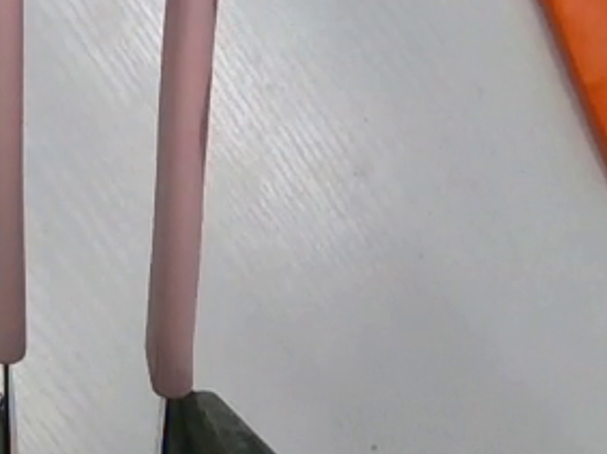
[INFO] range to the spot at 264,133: 0.338 meters
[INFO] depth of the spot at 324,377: 0.339 meters
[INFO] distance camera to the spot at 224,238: 0.335 meters
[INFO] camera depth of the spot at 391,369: 0.343 meters
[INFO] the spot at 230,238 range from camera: 0.335 meters
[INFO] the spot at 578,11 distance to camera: 0.352 meters
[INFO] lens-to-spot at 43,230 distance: 0.325 meters
